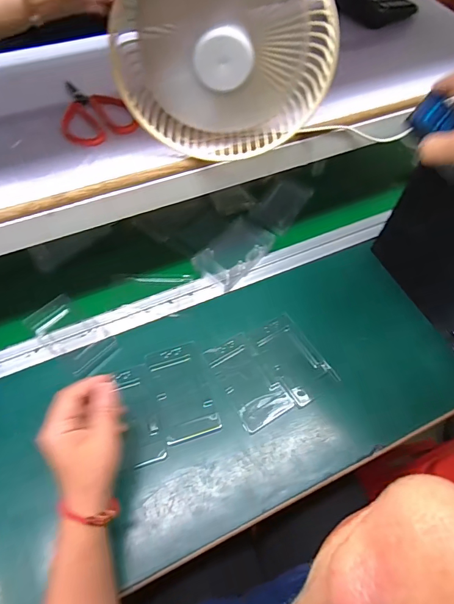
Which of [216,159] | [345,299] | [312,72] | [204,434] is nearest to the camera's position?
[312,72]

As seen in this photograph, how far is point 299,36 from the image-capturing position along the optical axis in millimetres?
372

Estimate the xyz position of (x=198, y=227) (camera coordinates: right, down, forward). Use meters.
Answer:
(-0.049, -0.130, 0.682)

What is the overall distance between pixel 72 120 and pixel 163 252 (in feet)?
0.823

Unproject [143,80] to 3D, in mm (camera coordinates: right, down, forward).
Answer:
(-83, -221, 391)

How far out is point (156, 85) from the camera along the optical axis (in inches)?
15.63

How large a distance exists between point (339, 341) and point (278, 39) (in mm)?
382

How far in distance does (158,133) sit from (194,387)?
0.316 m

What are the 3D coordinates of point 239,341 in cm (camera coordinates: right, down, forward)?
(1.8, 5.7, 56.5)

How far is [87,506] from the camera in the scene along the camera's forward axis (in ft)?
1.183

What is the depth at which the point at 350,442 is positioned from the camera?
1.673ft

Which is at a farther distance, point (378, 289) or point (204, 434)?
point (378, 289)

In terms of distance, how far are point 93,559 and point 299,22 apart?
0.539 metres

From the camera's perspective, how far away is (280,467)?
48.5 cm

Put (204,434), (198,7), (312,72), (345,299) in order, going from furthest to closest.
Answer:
(345,299), (204,434), (312,72), (198,7)

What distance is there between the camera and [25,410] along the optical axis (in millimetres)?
522

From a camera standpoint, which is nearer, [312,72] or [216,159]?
[312,72]

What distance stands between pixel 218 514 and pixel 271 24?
0.523m

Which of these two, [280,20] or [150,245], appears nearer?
[280,20]

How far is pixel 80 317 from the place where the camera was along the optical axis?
0.579 m

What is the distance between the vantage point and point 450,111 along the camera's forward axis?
0.371 meters

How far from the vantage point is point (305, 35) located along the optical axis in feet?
1.212

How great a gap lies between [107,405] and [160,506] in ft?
0.513
